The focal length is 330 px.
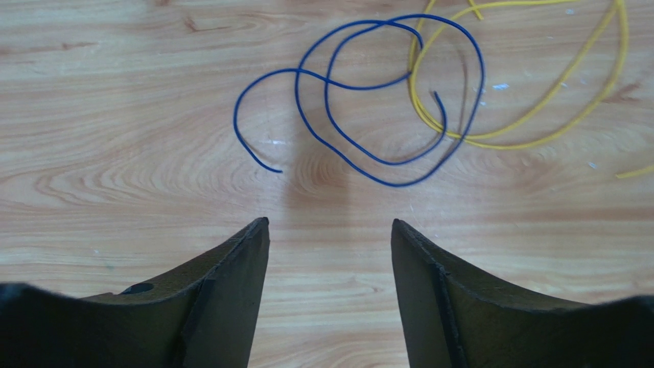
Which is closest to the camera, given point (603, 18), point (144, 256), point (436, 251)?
point (436, 251)

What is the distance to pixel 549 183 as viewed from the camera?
211 mm

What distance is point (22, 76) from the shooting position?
0.652 ft

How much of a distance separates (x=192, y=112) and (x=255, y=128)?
0.040m

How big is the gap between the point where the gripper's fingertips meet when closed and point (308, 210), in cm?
6.9

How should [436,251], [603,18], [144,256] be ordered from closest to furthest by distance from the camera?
[436,251], [603,18], [144,256]

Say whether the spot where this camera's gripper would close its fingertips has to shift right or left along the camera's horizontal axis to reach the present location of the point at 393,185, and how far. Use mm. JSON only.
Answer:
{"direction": "right", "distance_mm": 40}

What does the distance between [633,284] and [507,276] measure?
0.089 m

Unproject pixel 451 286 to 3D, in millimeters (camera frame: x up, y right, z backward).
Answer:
(-24, 29, -79)

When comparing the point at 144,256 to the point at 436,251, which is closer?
the point at 436,251

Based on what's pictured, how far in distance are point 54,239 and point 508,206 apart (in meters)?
0.305

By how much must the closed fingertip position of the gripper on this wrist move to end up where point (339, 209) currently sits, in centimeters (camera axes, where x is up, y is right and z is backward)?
(0.4, 0.6, -6.7)

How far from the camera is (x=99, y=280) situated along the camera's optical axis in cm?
23.0

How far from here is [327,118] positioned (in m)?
0.203

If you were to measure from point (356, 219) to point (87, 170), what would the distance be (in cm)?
17.7

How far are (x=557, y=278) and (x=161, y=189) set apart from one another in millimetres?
274

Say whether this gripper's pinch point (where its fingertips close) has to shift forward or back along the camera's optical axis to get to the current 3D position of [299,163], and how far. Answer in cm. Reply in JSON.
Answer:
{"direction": "forward", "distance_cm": 6.0}

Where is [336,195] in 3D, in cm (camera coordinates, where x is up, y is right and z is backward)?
(-0.5, 0.3, -21.4)

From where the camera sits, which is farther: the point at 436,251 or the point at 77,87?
the point at 77,87

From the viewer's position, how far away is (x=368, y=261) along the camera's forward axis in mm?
225

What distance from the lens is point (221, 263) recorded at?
3.63 inches

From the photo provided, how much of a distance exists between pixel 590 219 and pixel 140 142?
0.970ft

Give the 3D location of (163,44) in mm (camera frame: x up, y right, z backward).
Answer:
(84, -99, -194)

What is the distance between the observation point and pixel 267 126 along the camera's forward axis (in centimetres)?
20.5

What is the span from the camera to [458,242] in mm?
221

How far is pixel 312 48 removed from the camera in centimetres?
19.3
